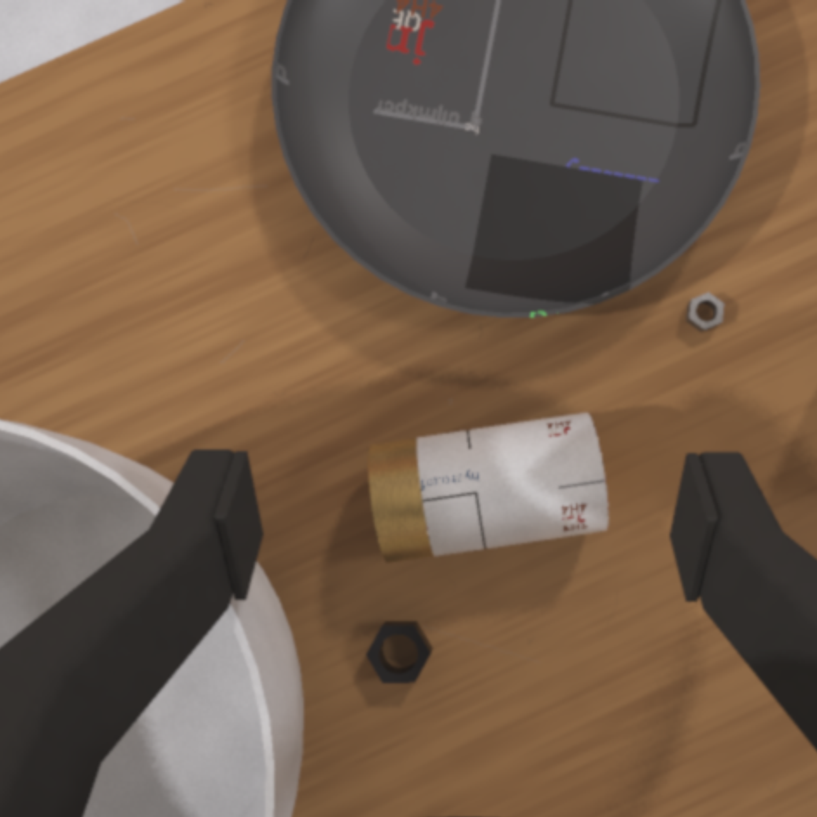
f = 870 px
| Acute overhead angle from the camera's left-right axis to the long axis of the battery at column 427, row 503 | 8° |
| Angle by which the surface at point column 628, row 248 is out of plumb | 60° |
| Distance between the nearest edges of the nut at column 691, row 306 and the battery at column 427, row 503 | 4.4 cm |
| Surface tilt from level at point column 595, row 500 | 27° |
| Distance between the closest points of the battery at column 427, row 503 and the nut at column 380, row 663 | 1.9 cm |
